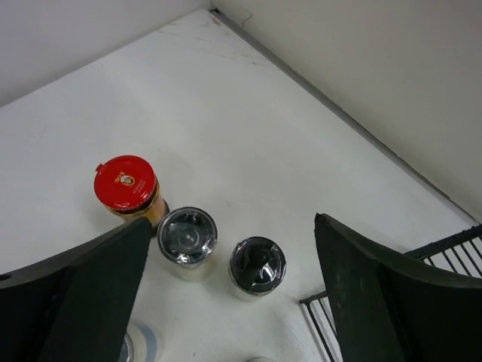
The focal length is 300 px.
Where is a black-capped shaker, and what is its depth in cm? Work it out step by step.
Position in the image: (257, 266)
Edges: (257, 237), (257, 296)
Apparent size = 296 - 237 = 59 px
Actual size ≈ 6.3 cm
Depth = focal length * actual size / apparent size = 300 * 6.3 / 59 = 32.0 cm
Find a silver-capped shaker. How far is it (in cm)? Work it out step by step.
Position in the image: (187, 236)
Edges: (158, 243), (216, 243)
Apparent size = 216 - 158 = 58 px
Actual size ≈ 5.9 cm
Depth = focal length * actual size / apparent size = 300 * 5.9 / 58 = 30.5 cm
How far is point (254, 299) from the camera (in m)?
0.402
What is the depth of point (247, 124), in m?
0.531
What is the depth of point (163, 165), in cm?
48.3
